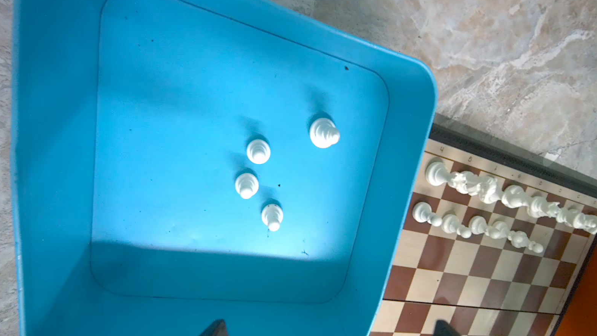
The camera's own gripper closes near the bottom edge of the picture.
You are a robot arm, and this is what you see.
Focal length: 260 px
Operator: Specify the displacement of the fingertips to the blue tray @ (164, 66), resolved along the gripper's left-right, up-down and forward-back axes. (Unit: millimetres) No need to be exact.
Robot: left 96 millimetres, up 79 millimetres and forward 105 millimetres
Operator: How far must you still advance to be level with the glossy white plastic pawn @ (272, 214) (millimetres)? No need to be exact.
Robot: 95 millimetres
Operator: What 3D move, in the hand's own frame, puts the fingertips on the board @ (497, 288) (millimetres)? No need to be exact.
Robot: right 176 millimetres, down 119 millimetres and forward 128 millimetres
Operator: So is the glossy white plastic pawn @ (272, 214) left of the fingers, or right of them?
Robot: left
